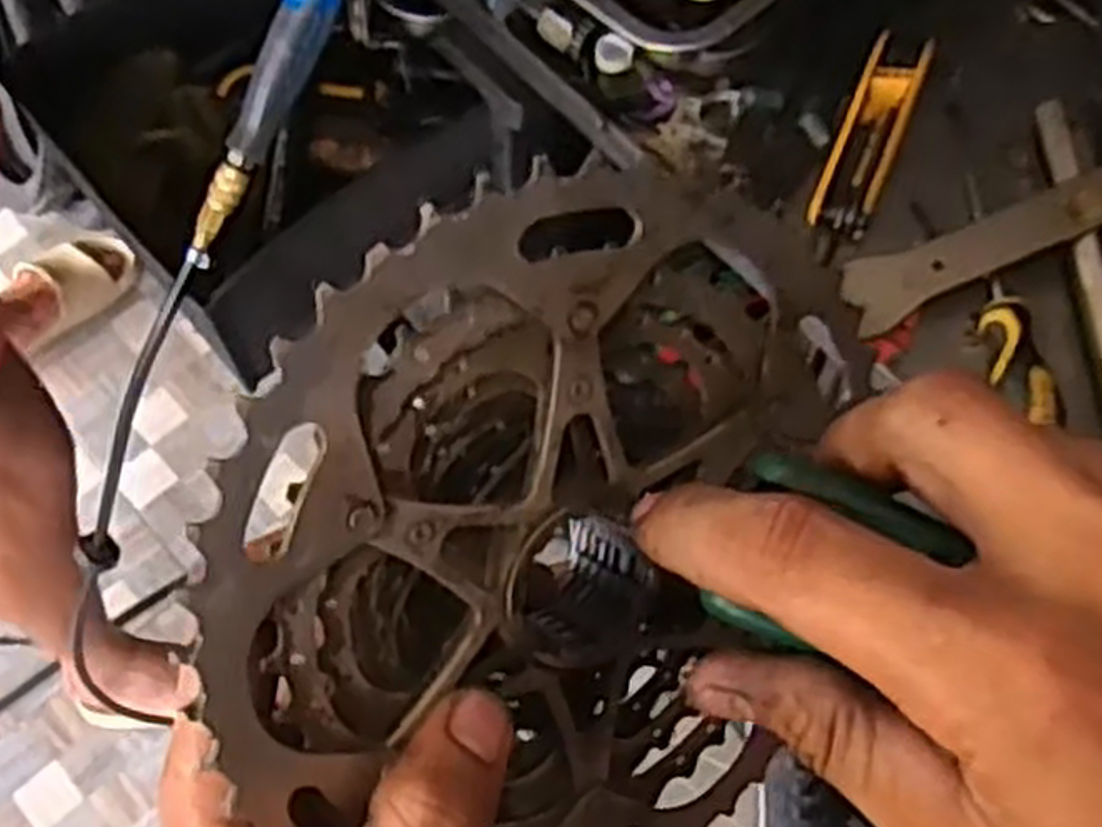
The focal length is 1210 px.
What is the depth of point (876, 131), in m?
0.686
